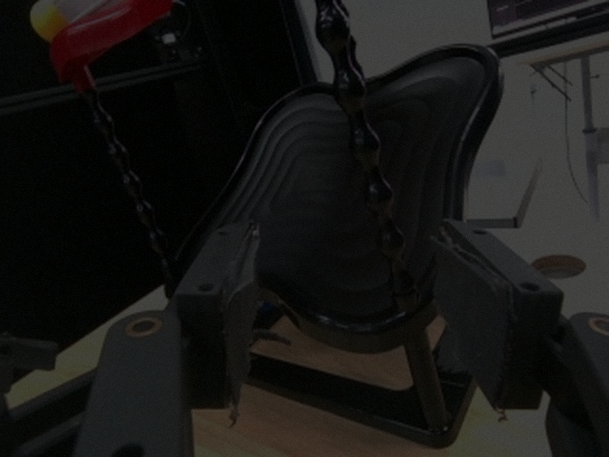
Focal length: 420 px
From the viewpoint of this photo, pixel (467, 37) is 1507 mm away.
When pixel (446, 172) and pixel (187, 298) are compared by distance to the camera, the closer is pixel (187, 298).
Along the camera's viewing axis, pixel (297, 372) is 367 mm out.
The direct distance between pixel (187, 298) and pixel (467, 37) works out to 1720 mm.
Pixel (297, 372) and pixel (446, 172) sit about 213 mm from each other.
